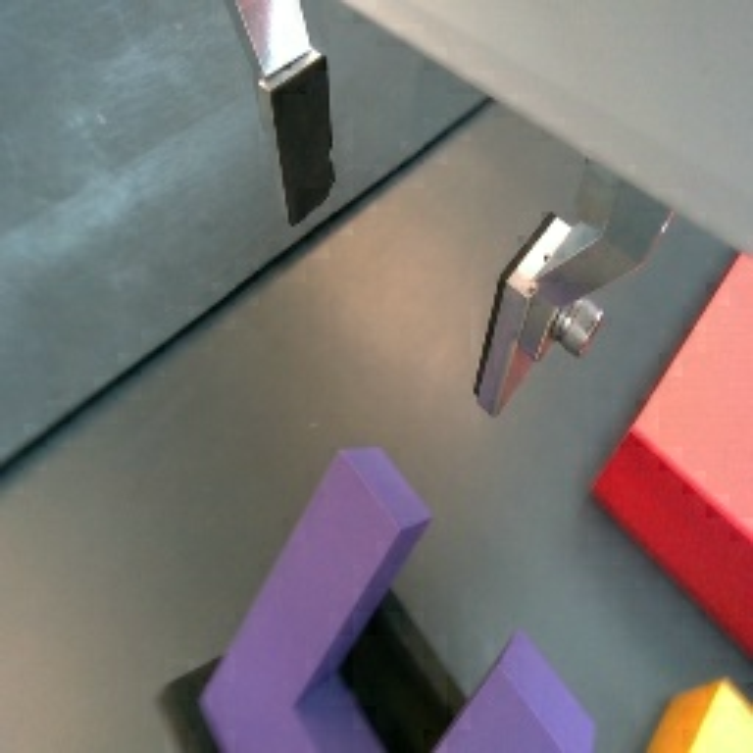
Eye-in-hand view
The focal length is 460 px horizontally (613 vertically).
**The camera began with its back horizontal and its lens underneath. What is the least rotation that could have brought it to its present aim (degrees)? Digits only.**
35

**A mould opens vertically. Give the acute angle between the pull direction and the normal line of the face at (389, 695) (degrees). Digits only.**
35

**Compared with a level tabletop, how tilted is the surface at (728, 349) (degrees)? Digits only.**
0

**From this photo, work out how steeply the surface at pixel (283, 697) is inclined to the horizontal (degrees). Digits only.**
40

